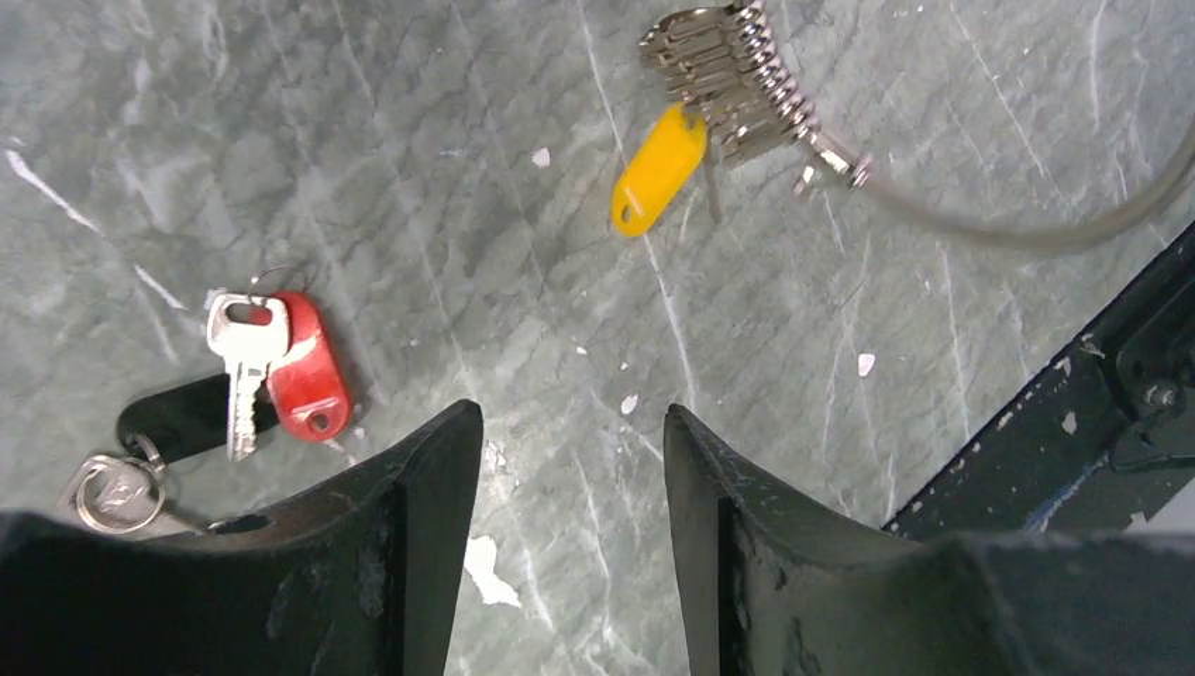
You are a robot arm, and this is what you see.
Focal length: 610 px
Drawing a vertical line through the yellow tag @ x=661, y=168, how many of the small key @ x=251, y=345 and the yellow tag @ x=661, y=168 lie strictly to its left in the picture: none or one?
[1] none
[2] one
2
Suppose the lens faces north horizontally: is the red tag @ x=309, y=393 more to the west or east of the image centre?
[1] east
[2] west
2
